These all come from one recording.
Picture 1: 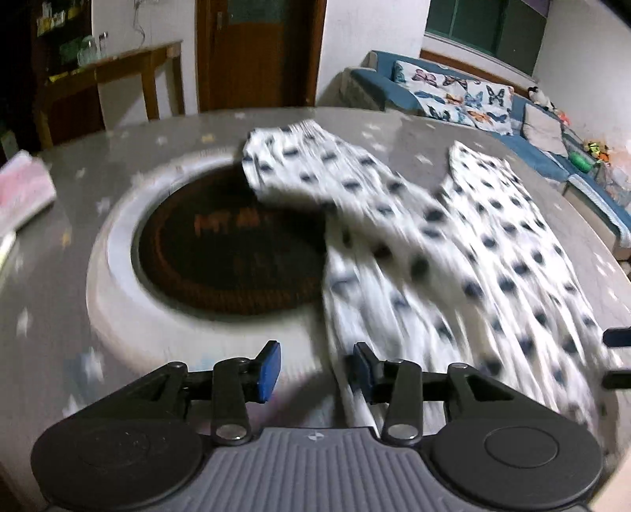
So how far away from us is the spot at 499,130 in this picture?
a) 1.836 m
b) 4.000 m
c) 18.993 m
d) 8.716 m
a
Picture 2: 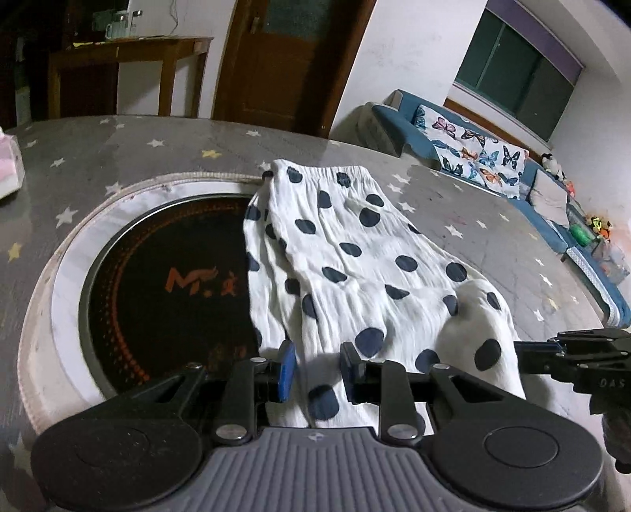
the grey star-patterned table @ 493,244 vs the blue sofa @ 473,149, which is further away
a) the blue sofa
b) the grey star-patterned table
a
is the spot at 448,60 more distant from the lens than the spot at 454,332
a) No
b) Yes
b
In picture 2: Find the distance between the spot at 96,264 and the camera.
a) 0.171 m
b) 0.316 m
a
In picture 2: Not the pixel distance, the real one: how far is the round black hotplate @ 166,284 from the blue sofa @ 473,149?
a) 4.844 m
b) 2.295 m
b
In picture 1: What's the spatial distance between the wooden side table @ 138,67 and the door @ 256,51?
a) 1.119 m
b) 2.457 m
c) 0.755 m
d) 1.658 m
a
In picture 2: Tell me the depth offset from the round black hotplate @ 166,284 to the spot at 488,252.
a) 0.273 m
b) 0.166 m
b
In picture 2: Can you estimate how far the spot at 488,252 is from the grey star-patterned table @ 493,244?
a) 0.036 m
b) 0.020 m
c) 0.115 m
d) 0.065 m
a
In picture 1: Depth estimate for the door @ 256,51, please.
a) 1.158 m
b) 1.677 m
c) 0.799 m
b
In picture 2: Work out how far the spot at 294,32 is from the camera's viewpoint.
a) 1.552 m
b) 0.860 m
a
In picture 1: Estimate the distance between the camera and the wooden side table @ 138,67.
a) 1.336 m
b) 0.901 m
b
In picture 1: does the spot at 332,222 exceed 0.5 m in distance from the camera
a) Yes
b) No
b
